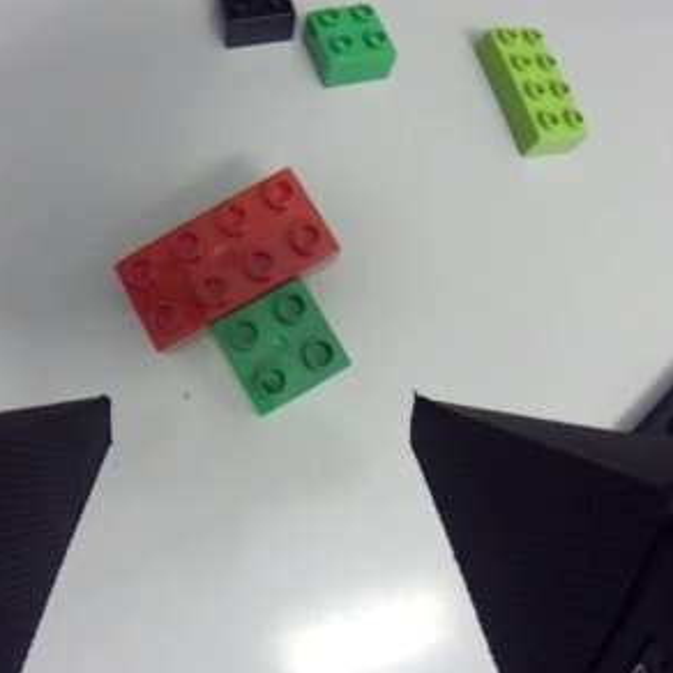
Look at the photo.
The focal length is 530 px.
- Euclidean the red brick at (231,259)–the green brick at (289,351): 1.3 inches
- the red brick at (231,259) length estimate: 2.5 inches
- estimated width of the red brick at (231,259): 1.2 inches
